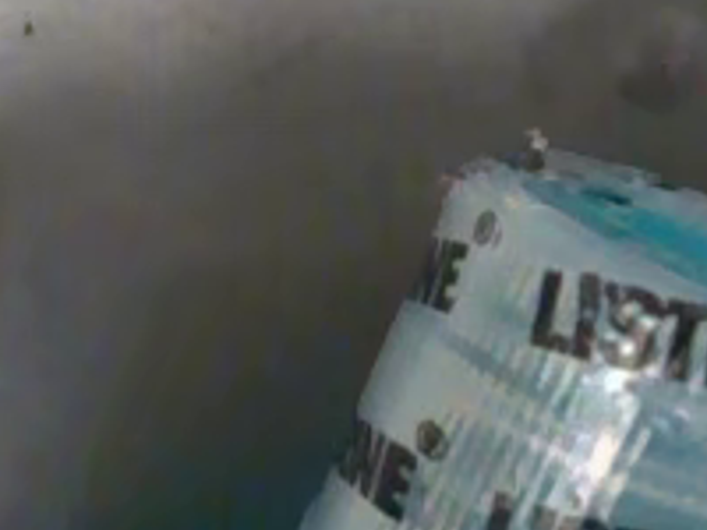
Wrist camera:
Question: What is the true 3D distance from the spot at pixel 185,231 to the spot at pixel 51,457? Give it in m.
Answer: 0.023 m.

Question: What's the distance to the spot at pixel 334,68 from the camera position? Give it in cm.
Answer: 8.5 cm.

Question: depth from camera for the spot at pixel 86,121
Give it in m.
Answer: 0.087 m.

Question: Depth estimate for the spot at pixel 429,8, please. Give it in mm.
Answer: 83 mm.

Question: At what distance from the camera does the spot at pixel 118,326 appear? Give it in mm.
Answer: 91 mm.

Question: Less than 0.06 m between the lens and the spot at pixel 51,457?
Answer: No.

